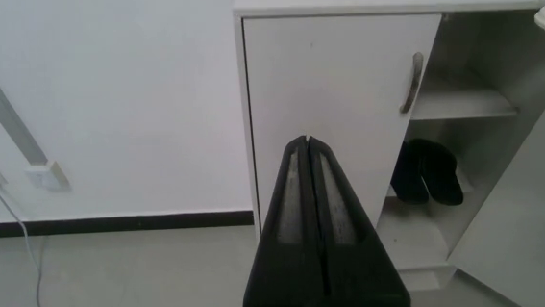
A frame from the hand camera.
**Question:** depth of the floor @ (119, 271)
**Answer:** Roughly 88.1 cm from the viewpoint.

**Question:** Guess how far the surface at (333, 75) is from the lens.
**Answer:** Estimated at 38.1 cm.

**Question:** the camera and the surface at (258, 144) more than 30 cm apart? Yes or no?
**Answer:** Yes

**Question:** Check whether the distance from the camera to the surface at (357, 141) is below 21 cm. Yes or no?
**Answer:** No

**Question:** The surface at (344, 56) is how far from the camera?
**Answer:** I'd say 36.6 cm.

